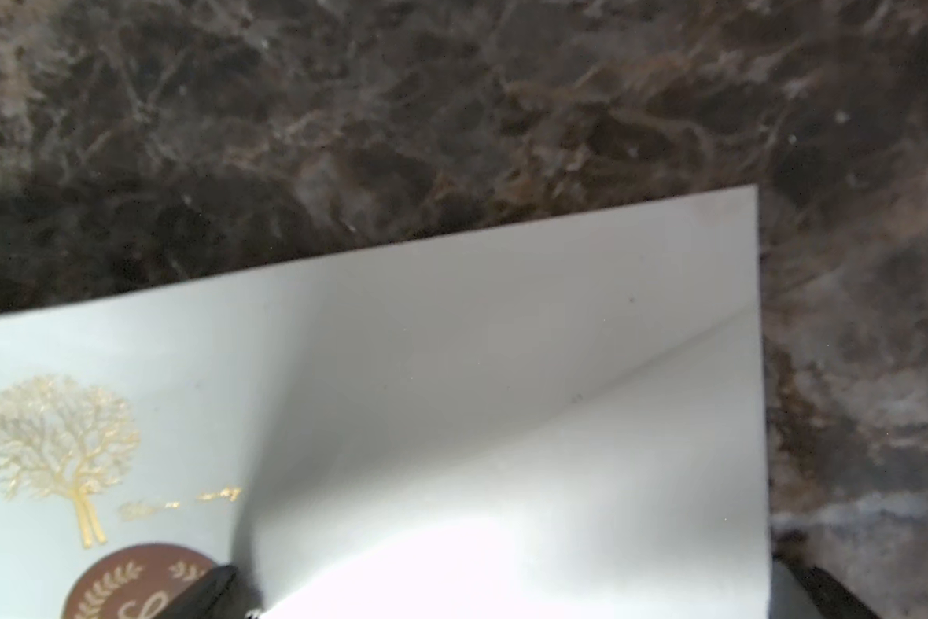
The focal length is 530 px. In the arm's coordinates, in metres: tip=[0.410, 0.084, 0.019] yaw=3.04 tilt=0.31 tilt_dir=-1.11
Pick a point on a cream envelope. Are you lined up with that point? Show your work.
Cream envelope: at (453, 430)
Going straight down, the gripper lands at: (513, 566)
Gap right in the picture ~ -0.012 m
Gap up in the picture ~ 0.025 m
Picture right, in the arm's axes = (cos(yaw), sin(yaw)) = (cos(3.04), sin(3.04)) = (-0.995, 0.101)
Picture up, in the arm's axes = (-sin(yaw), cos(yaw)) = (-0.101, -0.995)
Move = gap right * picture right + gap up * picture up = -0.012 * (-0.995, 0.101) + 0.025 * (-0.101, -0.995) = (0.009, -0.026) m
Goal = tip + move = (0.410, 0.084) + (0.009, -0.026) = (0.419, 0.058) m
Distance to move = sqrt(0.009**2 + (-0.026)**2) = 0.028 m
Lined up (within 0.02 m)? 0.028 >= 0.02, so no
